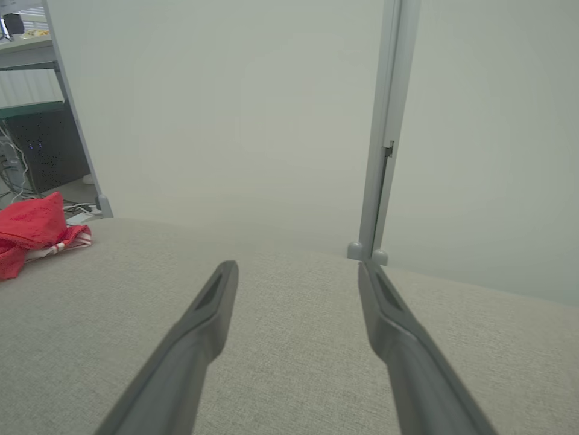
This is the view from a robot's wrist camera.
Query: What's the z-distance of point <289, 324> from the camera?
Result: About 31.6cm from the camera.
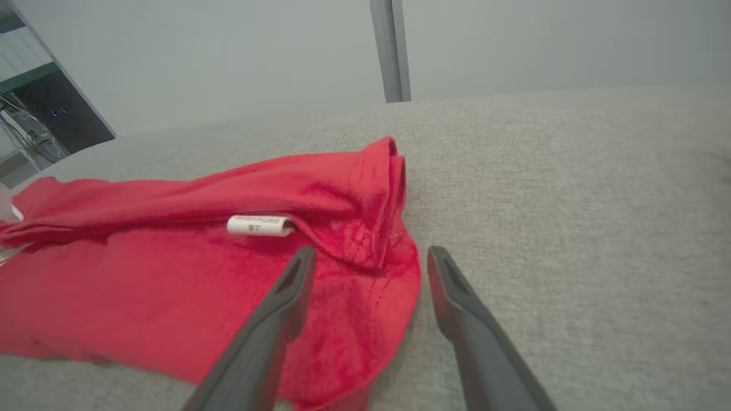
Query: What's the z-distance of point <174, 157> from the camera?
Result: About 30.2cm from the camera.
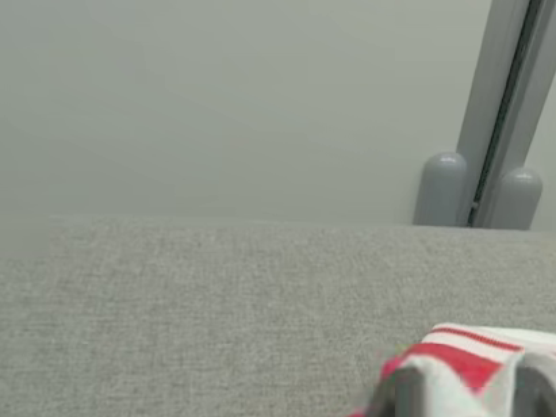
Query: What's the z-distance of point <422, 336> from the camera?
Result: About 21.4cm from the camera.
